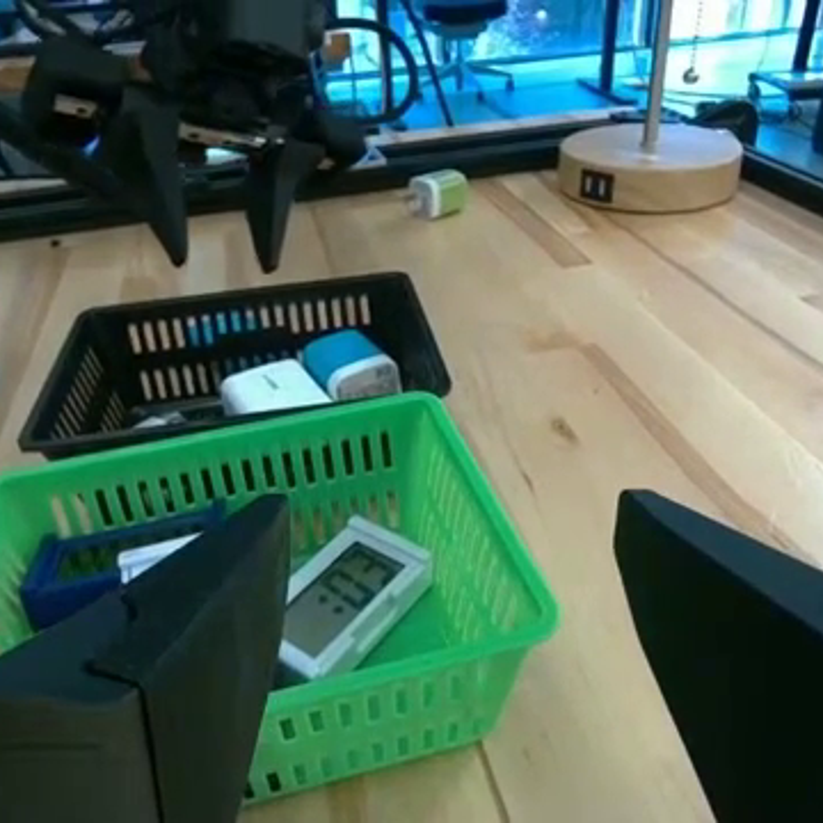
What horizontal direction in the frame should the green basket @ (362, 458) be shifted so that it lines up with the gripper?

right

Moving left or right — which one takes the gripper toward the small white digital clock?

left

